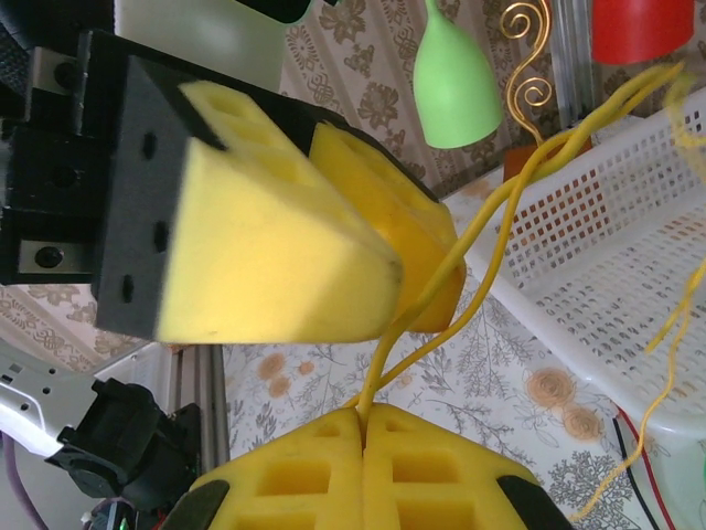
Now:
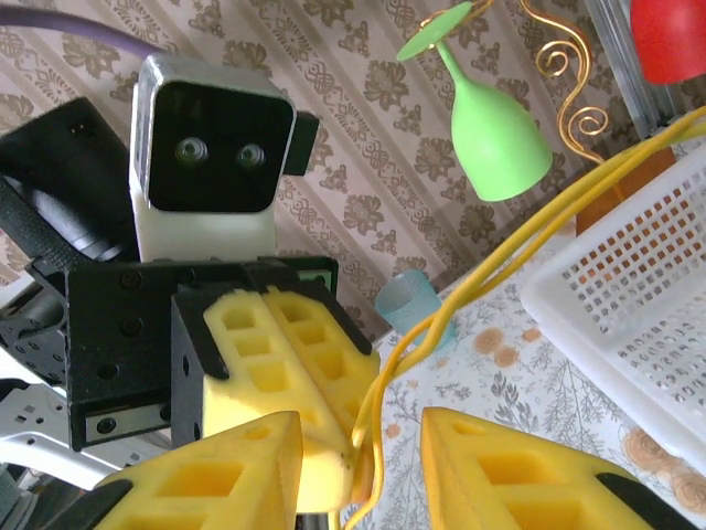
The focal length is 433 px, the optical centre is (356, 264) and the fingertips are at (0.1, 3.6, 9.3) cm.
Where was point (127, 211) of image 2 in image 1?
[84, 16]
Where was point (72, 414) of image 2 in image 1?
[3, 230]
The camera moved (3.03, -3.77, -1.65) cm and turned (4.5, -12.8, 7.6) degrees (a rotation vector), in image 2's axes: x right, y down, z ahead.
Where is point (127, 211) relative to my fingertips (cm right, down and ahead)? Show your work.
Same point in image 1: (84, 16)
Lens distortion: small
With the camera's turn undone = (84, 16) rotated by (-4.5, 12.8, -7.6) degrees = (188, 109)
Disparity in y = 109 - 211 = -102 px
Pixels from centre = 109 - 264 = -155 px
Depth = (focal length · move down - pixels from centre · move ahead) / disparity = (433 · (-3.77) - (-155) · (-1.65)) / (-102) = (-1632.41 - 255.75) / (-102) = -1888.16 / (-102) = 18.5 cm
Right of the camera = (x - centre x) · depth / focal length = (127 - 356) · 18.5 / 433 = -9.8 cm
Down from the camera = (y - centre y) · depth / focal length = (211 - 264) · 18.5 / 433 = -2.3 cm
Offset = (right, down, depth) - fingertips = (-9.8, -2.3, 18.5) - (0.1, 3.6, 9.3) = (-9.9, -5.9, 9.2) cm
If I closed now, would that point be between the fingertips? no
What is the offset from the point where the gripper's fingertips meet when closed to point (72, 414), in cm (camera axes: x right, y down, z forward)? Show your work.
Same point in image 1: (3, 230)
Lens distortion: small
With the camera's turn undone = (3, 230) rotated by (-4.5, 12.8, -7.6) degrees = (142, 301)
Disparity in y = 301 - 414 = -113 px
Pixels from centre = 301 - 264 = 37 px
Depth = (focal length · move down - pixels from centre · move ahead) / disparity = (433 · (-3.77) - 37 · (-1.65)) / (-113) = (-1632.41 - (-61.05)) / (-113) = -1571.36 / (-113) = 13.9 cm
Right of the camera ≈ -9.3 cm
Down from the camera ≈ 4.9 cm
Offset = (right, down, depth) - fingertips = (-9.3, 4.9, 13.9) - (0.1, 3.6, 9.3) = (-9.4, 1.3, 4.6) cm
If I closed now, would that point be between the fingertips? no
